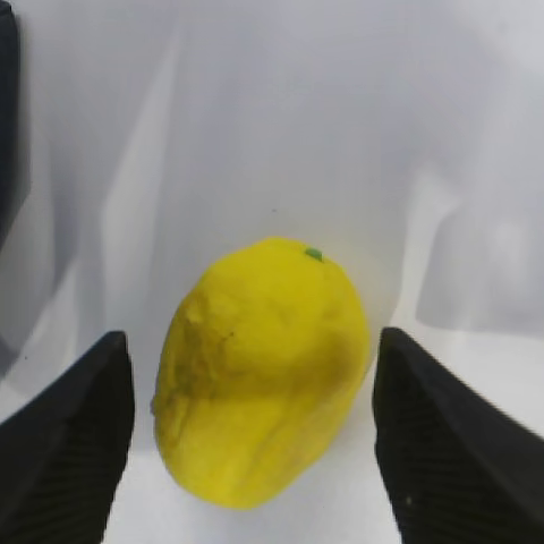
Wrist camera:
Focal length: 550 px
Grasp planning: width of the lemon? [cm]

About 4.9 cm.

Need depth of the lemon from the camera. [cm]

About 12.3 cm.

